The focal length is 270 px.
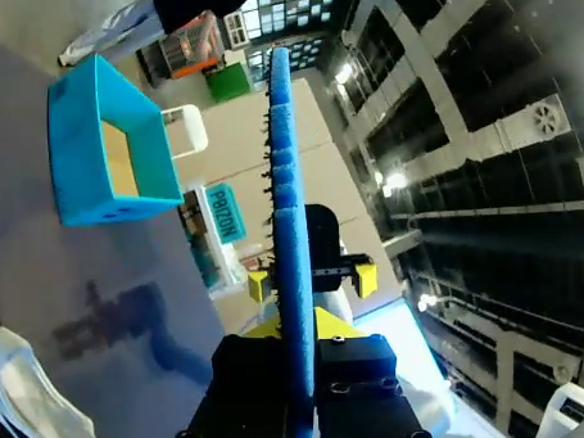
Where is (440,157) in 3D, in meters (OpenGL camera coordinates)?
(3.046, 1.242, -4.869)

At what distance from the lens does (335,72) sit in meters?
6.958

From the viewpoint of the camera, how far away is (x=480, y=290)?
4757 mm

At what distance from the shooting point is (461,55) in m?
3.378

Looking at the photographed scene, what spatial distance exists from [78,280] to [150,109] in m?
0.520

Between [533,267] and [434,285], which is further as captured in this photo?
[434,285]

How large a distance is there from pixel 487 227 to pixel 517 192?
1.094 metres

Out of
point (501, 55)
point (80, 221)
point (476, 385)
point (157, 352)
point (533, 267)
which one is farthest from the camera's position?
point (476, 385)

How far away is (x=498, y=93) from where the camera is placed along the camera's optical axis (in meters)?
3.030

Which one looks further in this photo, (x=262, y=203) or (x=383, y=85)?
(x=383, y=85)

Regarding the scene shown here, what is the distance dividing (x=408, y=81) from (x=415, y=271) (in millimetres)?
4939

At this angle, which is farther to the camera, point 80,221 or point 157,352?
point 157,352

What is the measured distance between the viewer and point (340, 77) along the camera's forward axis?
693.0cm

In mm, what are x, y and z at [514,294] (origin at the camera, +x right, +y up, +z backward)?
(4260, -1549, -3807)

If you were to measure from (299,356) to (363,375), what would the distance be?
21mm

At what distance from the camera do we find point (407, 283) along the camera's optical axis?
23.205ft

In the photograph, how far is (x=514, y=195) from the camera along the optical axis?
345.4 cm

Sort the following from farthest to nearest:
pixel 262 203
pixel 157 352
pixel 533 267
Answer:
pixel 533 267 → pixel 262 203 → pixel 157 352

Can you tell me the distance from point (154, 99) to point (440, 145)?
5193 mm

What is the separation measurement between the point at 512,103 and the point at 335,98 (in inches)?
195.89

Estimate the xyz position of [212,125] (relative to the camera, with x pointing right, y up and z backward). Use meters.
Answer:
(-0.810, 0.933, -2.539)

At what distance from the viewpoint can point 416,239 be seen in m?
6.372

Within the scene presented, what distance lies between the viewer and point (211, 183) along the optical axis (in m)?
2.473
